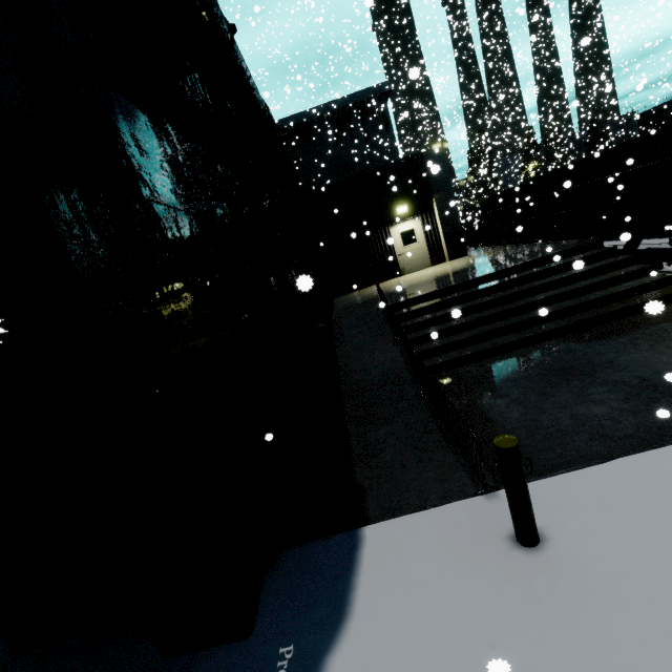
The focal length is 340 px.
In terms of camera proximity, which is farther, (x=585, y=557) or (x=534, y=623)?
(x=585, y=557)

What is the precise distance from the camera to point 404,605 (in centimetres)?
317

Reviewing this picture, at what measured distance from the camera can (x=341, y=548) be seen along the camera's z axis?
13.2ft

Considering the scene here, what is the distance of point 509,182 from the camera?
257ft

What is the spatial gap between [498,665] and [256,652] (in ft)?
7.23

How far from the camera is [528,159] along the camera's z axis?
7044cm

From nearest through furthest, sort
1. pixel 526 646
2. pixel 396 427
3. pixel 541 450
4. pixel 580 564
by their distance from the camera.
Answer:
pixel 526 646 → pixel 580 564 → pixel 541 450 → pixel 396 427

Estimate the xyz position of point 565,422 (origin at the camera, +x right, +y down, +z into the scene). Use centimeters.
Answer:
(342, 129, 501)

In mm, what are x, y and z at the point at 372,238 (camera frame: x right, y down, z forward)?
(1740, -4666, 16141)

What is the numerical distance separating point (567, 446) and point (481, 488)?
4.49 ft

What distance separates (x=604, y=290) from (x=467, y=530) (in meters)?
7.96

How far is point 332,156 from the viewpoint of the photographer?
30219mm

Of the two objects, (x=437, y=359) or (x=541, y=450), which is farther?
(x=437, y=359)

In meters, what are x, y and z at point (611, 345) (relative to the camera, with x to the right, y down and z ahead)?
(5.53, 0.20, 6.75)

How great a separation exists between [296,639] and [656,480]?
13.3 feet

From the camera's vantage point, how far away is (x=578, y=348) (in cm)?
710

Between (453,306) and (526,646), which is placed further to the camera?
(453,306)

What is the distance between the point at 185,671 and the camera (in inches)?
127

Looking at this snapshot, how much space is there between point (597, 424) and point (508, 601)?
305 cm

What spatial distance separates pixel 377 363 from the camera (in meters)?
7.59

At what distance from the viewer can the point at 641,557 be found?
9.68ft

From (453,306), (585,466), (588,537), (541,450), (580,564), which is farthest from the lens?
(453,306)

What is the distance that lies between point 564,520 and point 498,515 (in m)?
0.63
